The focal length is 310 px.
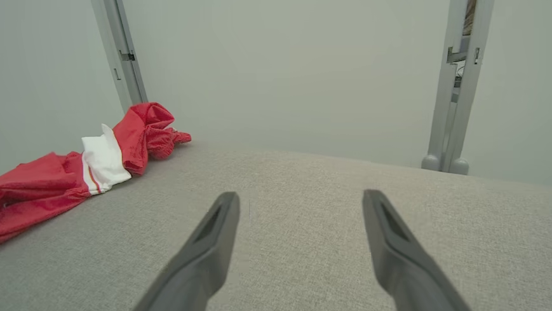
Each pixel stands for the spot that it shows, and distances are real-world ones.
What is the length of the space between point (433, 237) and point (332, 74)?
614mm

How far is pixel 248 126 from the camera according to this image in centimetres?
103.9

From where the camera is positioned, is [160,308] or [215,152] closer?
[160,308]

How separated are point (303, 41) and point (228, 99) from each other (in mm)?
316

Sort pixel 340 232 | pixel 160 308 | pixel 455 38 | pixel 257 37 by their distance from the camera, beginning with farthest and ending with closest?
pixel 257 37
pixel 455 38
pixel 340 232
pixel 160 308

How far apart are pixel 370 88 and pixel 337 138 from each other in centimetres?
16.9

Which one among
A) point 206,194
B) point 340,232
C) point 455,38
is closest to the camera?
point 340,232

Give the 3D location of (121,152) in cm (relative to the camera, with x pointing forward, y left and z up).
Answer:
(50.4, 24.2, 0.3)

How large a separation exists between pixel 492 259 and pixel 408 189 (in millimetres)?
142

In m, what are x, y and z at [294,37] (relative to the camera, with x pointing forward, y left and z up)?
(0.859, -0.051, 0.315)

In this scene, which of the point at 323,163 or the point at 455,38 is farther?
the point at 455,38

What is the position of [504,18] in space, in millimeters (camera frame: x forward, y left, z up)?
(635, -472, 283)

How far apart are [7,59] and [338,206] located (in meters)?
0.86

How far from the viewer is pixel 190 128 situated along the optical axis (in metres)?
1.16

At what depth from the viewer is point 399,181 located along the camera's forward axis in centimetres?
43.0

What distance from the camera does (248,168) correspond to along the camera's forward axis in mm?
495

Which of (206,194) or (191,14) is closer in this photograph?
(206,194)

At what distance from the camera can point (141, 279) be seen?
30.2 centimetres

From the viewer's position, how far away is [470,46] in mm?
684

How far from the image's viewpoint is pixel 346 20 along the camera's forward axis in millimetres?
781

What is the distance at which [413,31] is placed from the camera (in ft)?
2.37

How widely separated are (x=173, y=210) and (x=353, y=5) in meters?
0.64

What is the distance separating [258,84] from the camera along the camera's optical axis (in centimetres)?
96.0
